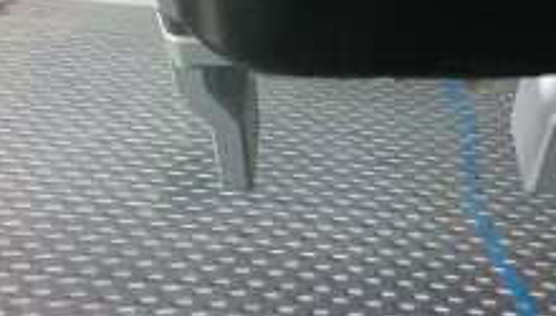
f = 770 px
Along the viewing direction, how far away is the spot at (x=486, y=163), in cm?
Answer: 58.6 cm
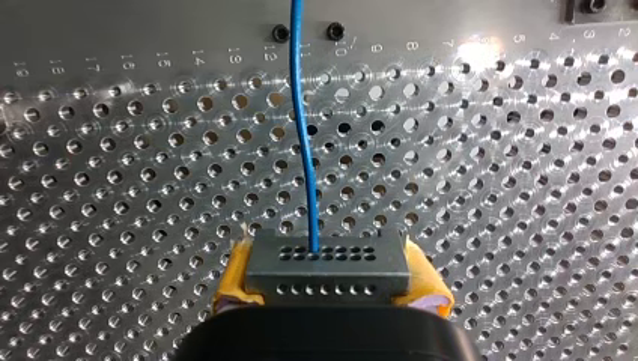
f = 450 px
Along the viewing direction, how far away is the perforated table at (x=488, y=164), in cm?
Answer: 27.9 cm
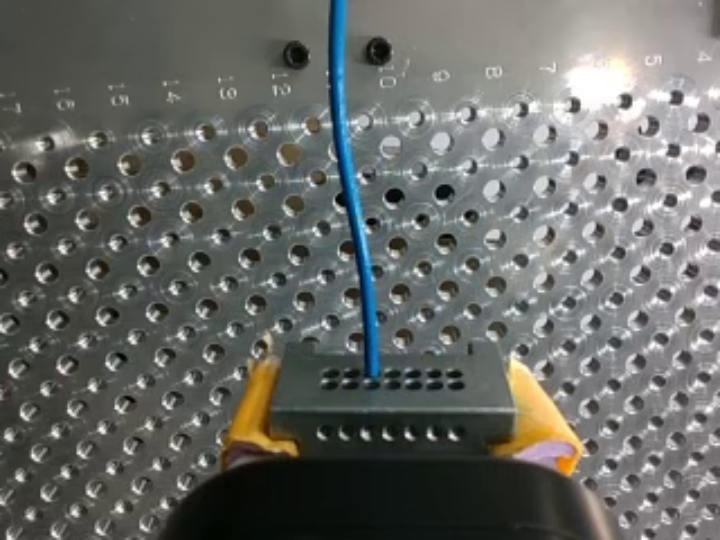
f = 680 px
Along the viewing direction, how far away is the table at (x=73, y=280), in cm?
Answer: 27.7 cm
